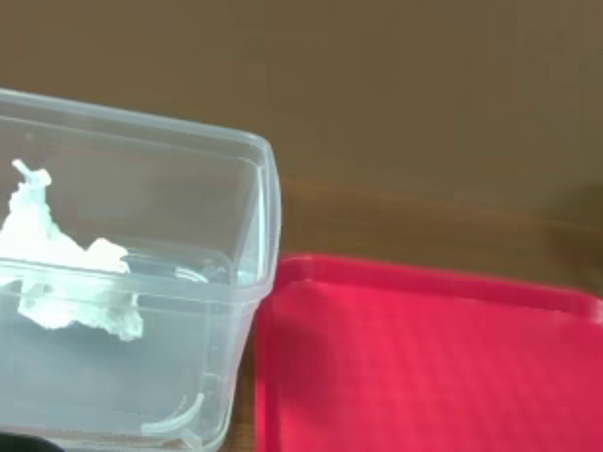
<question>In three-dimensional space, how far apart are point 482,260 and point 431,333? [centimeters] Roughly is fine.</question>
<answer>14 cm</answer>
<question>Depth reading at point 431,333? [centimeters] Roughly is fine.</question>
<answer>43 cm</answer>
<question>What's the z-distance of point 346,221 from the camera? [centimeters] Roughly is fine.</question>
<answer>57 cm</answer>
